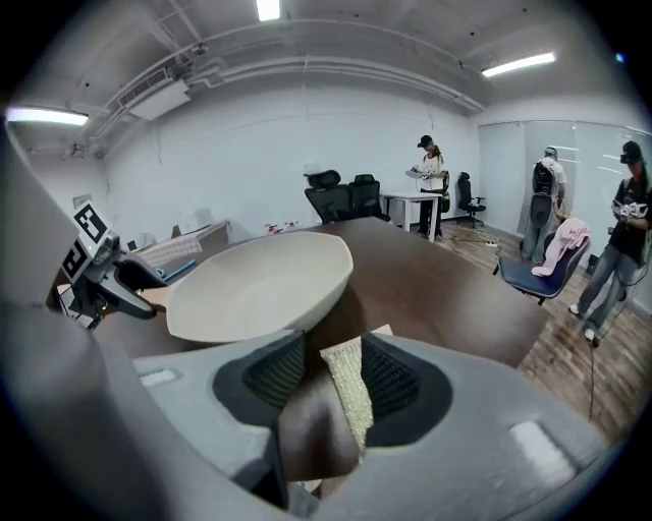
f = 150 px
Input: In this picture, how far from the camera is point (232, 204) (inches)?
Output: about 88.7 in
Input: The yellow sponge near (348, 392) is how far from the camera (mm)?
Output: about 135 mm
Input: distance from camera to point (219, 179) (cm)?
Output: about 207.8 cm
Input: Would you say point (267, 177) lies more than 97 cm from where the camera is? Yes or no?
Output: yes
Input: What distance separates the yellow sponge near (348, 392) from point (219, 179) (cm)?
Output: about 300.3 cm
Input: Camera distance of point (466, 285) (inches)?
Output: about 10.4 in
